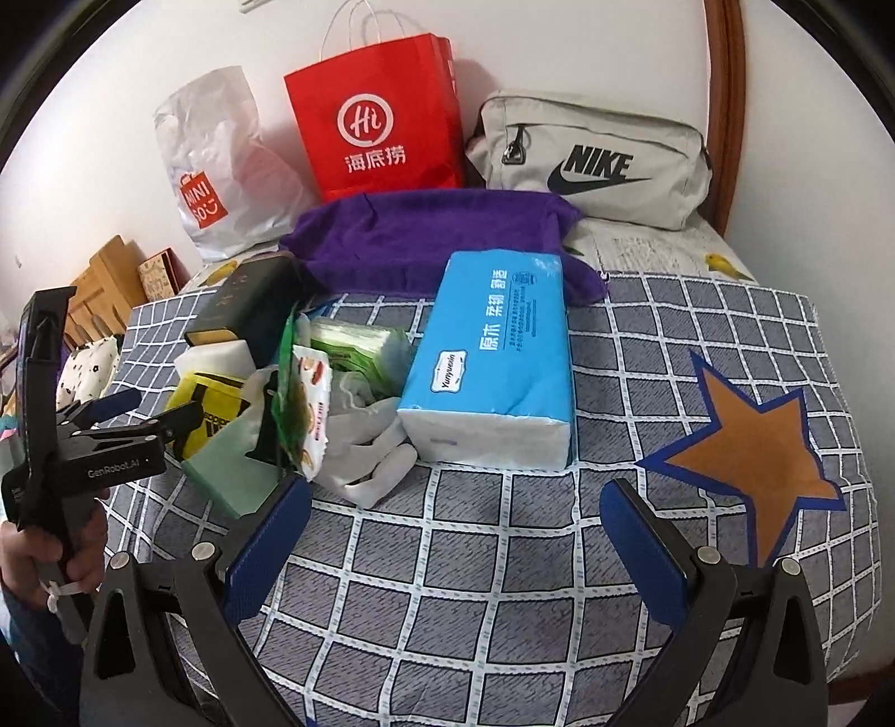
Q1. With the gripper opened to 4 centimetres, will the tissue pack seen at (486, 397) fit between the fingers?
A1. no

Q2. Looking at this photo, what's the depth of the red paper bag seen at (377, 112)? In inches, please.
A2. 14.2 inches

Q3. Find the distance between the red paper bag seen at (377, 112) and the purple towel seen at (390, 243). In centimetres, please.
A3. 20.6 centimetres

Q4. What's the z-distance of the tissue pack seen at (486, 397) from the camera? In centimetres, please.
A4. 16.7 centimetres

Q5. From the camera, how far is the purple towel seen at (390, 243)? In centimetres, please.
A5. 39.9 centimetres

